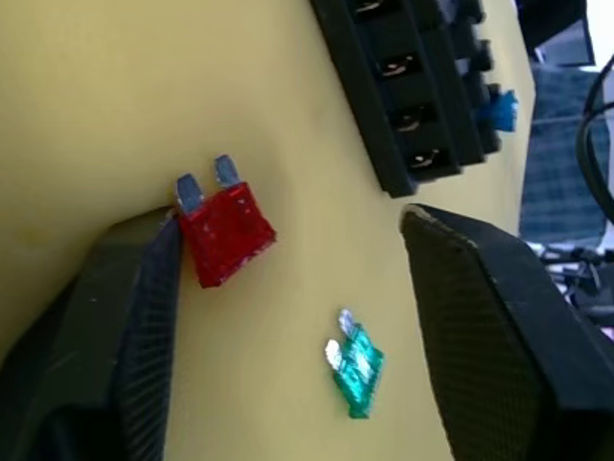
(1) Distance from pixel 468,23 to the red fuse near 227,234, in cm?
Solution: Around 10.3 cm.
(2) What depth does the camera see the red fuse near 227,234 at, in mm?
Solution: 102 mm or so.
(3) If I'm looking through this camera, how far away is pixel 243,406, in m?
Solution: Maybe 0.106 m.
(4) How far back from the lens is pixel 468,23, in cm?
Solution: Roughly 16.5 cm.
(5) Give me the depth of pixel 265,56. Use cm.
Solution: I'd say 13.2 cm.
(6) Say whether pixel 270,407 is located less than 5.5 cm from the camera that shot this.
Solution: No
